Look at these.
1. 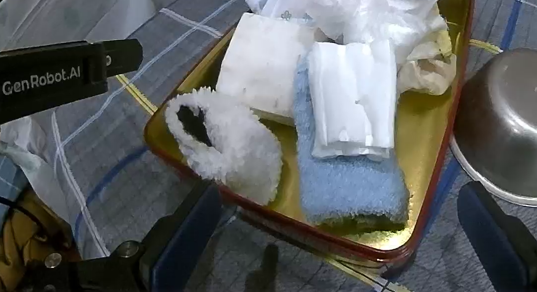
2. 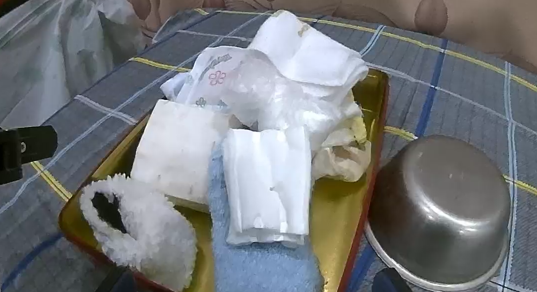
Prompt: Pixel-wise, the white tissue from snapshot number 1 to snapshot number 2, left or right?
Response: left

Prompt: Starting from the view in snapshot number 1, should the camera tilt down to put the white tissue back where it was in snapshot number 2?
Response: no

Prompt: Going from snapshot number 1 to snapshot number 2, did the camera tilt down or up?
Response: up

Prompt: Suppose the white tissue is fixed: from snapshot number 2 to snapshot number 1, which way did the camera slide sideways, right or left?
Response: left

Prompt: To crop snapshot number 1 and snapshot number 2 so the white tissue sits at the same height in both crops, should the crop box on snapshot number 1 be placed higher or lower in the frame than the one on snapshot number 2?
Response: higher

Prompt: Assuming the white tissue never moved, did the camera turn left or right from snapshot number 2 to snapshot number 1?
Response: left

